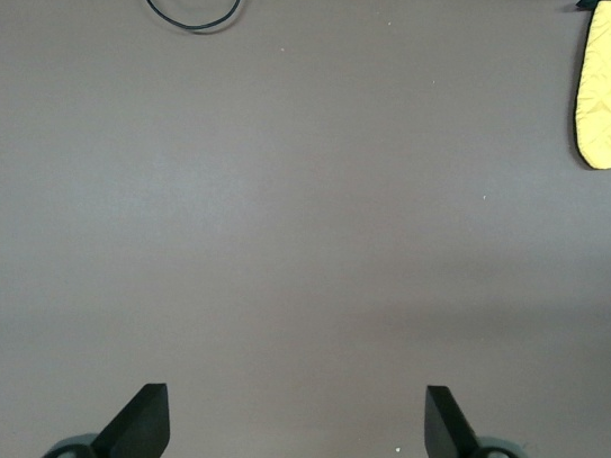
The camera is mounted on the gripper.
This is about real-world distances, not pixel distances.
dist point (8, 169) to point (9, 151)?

2.6 cm

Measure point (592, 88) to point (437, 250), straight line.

31.1 cm

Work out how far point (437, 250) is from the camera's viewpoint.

62.1 cm

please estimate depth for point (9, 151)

64.9 cm

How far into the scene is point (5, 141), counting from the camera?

64.9 cm

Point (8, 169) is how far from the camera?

65.0 cm

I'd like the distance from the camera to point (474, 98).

61.7 cm

